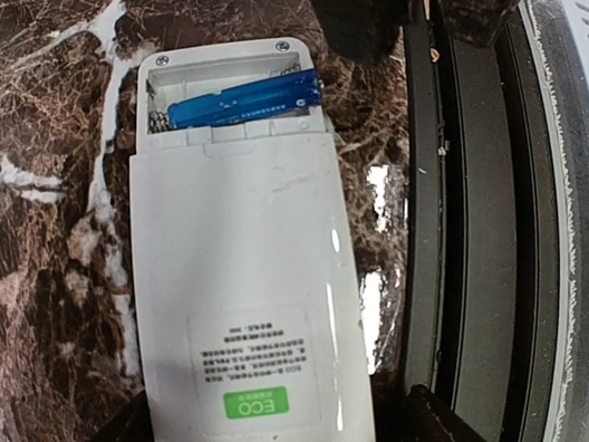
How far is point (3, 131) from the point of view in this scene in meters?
0.11

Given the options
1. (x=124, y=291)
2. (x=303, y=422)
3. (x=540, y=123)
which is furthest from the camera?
(x=540, y=123)

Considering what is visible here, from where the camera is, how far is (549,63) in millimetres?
125

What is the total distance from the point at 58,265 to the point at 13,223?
0.02 m

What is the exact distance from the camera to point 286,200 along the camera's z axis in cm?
9.3

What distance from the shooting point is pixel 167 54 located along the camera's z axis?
10.4 centimetres

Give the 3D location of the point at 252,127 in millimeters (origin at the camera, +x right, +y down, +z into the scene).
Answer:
(-11, -24, 97)

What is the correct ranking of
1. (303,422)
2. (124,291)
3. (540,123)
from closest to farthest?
1. (303,422)
2. (124,291)
3. (540,123)

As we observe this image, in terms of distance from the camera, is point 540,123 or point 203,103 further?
point 540,123

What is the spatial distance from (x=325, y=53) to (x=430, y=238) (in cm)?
7.0

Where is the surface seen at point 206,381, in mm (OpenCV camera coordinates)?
(-20, 38, 83)

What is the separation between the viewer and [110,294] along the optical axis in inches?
4.00

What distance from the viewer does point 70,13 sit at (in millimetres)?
120

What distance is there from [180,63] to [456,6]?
78 millimetres

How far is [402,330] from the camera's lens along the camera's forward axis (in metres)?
0.10

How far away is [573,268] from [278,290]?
103 millimetres

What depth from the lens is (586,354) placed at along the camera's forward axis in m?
0.10

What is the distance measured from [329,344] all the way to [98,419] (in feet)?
0.24

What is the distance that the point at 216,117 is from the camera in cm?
9.8

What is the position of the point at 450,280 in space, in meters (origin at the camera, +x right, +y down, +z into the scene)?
(0.048, 0.018, 0.110)

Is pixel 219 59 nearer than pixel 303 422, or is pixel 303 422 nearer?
pixel 303 422

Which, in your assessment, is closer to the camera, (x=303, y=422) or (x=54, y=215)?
(x=303, y=422)

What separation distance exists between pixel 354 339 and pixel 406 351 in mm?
27
